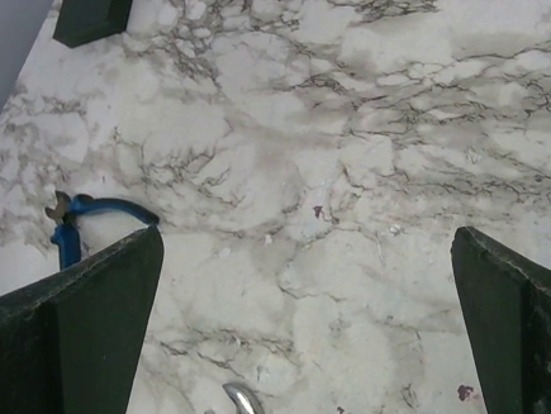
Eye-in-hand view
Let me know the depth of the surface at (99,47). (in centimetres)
58.4 cm
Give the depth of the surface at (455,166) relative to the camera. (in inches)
12.2 in
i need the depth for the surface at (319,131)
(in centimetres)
37.7 cm
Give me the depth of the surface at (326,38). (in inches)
15.6 in
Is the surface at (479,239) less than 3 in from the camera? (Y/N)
N
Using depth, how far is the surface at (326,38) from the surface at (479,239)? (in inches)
12.2 in
